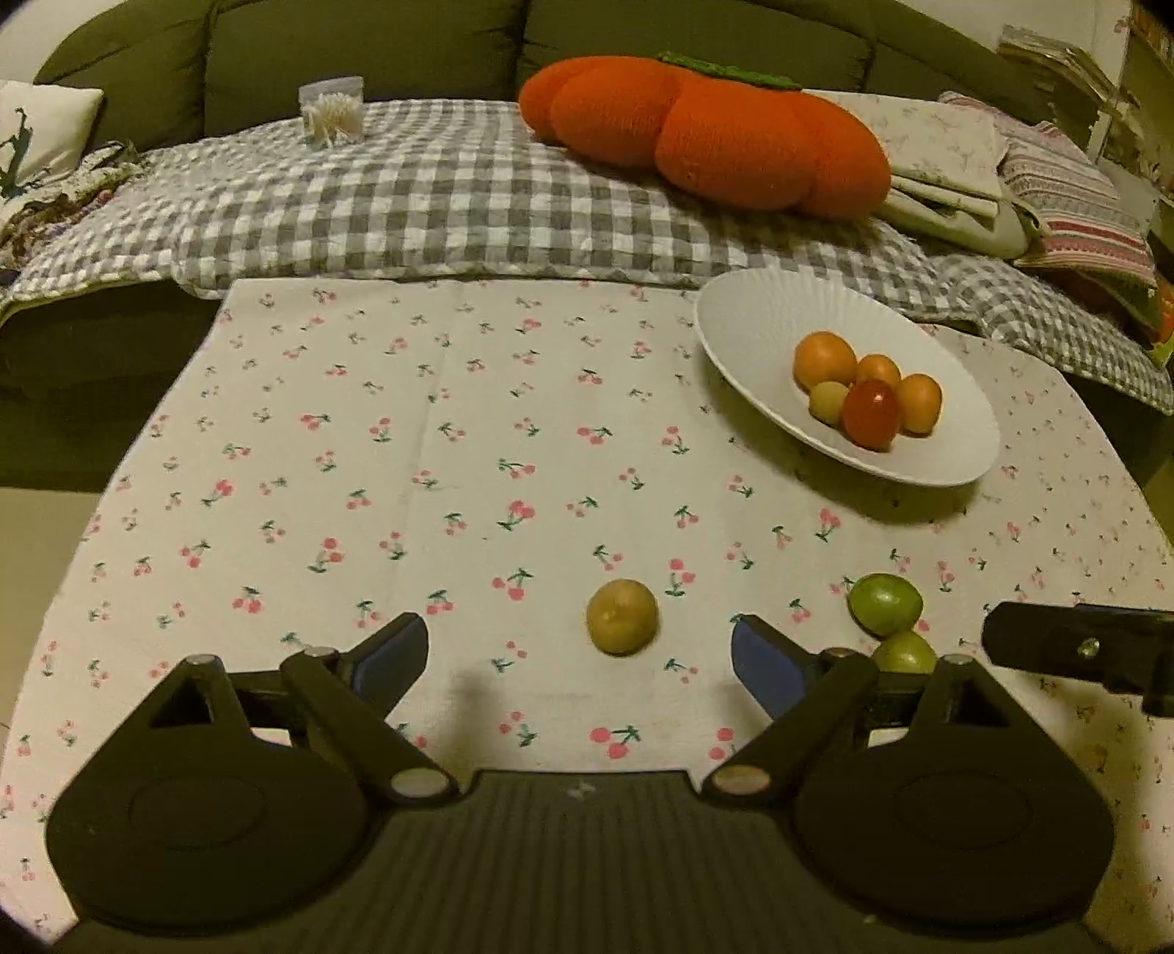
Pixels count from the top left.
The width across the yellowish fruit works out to 2.8 cm.
